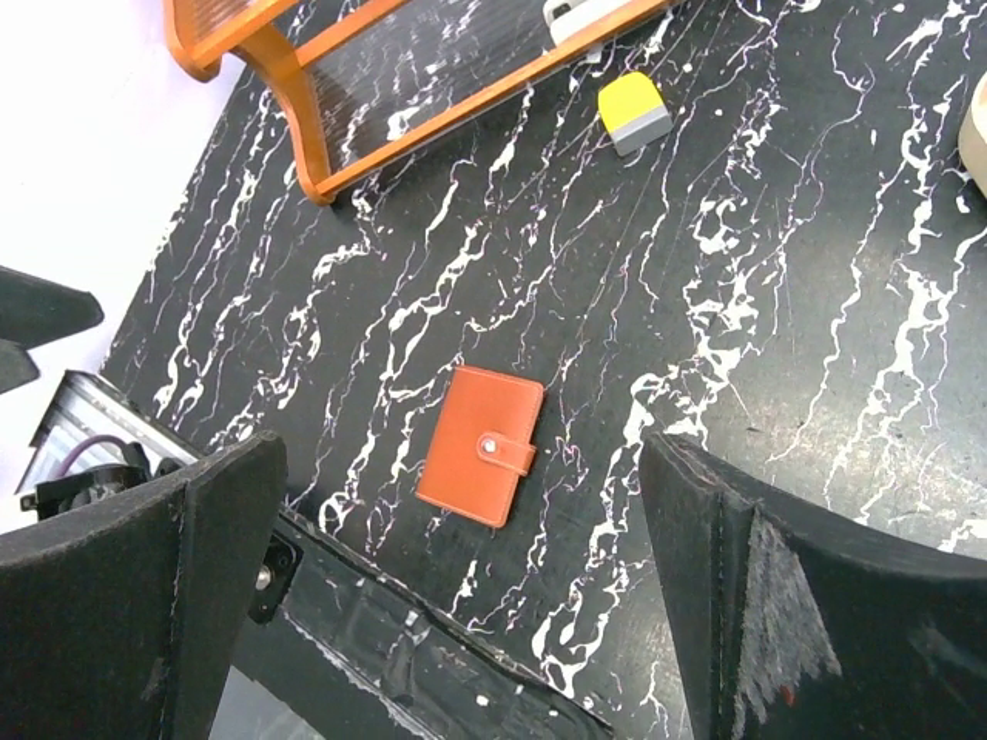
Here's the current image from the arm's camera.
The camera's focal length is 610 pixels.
| gripper tip distance to the wallet | 282 millimetres |
